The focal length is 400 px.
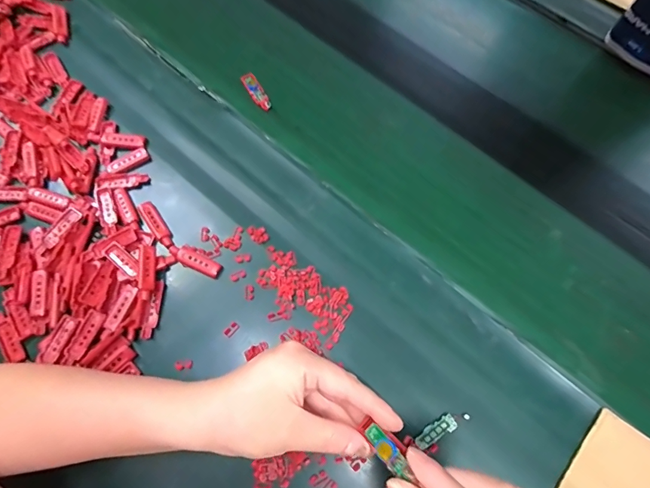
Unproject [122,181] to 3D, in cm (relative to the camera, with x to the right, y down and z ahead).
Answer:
(-21.7, -6.7, 43.4)

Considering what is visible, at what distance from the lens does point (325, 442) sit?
24.5cm

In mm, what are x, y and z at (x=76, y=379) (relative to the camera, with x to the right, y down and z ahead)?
(-171, 94, 274)

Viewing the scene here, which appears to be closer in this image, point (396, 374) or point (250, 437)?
point (250, 437)

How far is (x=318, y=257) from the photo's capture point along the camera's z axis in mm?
401

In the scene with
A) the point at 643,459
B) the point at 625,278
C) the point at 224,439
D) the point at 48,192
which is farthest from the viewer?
the point at 48,192

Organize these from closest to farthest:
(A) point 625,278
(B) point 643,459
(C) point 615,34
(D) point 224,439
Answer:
(D) point 224,439 → (B) point 643,459 → (A) point 625,278 → (C) point 615,34

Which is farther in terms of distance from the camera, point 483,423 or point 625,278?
point 625,278

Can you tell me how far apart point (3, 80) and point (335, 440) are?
54.1cm

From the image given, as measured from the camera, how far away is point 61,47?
505 mm

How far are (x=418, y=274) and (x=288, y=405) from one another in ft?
0.683

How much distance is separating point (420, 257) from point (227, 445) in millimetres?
264

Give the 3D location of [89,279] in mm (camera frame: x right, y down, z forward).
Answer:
(-227, 35, 387)

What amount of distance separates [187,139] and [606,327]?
0.485 meters

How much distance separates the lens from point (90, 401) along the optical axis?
0.844 ft

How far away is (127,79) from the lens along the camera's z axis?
1.585ft

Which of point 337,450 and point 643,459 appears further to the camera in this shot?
point 643,459

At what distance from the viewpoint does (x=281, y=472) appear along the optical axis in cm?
33.2

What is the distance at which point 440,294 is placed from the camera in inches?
15.30

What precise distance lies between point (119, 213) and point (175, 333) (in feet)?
0.459

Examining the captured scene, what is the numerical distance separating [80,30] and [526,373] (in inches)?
25.51

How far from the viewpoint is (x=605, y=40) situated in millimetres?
523

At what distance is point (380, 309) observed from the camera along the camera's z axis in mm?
379
